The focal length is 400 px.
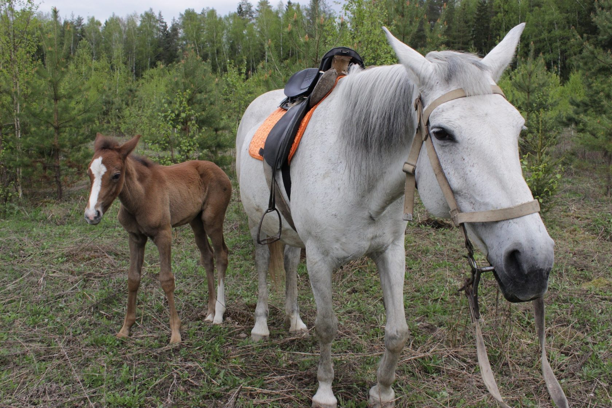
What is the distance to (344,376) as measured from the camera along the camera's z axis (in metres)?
2.85

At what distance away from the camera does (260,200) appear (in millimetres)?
3121

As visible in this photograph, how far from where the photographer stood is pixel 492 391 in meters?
1.48

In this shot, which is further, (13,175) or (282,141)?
(13,175)

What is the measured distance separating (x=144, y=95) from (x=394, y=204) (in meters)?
18.1

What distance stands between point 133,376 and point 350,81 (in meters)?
2.49

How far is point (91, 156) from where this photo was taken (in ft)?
28.2

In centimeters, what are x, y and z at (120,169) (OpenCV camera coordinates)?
(-147, -28, 318)

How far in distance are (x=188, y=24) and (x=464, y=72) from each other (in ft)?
159

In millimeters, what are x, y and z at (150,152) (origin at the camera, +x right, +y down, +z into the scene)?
(-3577, -1176, 9203)

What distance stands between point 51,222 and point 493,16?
124 ft

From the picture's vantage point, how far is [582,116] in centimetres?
938

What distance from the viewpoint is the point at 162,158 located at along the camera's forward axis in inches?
295

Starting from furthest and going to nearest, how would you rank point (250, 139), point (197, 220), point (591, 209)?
point (591, 209) > point (197, 220) > point (250, 139)

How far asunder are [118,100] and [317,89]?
56.2 ft

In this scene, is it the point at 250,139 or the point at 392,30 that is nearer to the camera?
the point at 250,139

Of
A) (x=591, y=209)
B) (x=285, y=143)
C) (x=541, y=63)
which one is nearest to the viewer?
(x=285, y=143)

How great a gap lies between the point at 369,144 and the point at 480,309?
2444 mm

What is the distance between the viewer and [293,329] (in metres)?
3.65

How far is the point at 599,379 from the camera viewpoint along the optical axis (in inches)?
107

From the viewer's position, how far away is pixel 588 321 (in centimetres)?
347

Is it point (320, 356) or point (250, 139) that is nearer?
point (320, 356)

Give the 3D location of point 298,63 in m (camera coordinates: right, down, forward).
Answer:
(-0.11, -2.01, 5.75)
